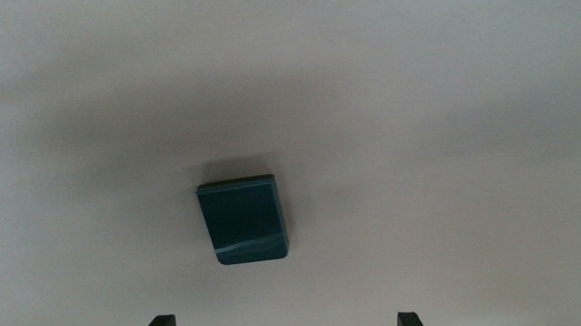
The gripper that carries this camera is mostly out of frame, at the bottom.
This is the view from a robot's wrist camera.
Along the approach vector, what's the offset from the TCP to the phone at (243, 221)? 7.2 in
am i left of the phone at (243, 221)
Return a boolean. false
